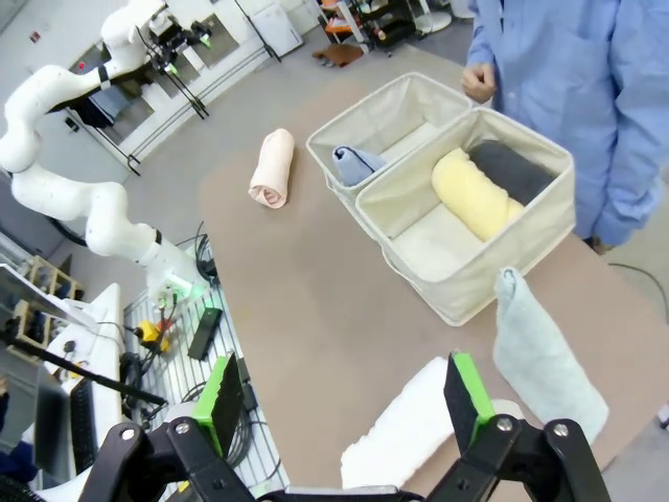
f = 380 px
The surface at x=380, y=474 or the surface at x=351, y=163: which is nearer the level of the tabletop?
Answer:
the surface at x=380, y=474
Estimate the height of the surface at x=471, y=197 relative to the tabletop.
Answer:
about 0.076m
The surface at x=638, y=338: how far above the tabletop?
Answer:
about 0.000m
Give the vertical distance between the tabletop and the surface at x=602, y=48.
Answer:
about 0.238m
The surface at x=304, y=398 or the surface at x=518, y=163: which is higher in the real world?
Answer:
the surface at x=518, y=163
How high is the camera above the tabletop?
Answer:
about 0.538m
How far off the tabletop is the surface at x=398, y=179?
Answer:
about 0.114m
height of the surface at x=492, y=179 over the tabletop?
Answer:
about 0.065m
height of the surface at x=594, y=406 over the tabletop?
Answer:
about 0.045m
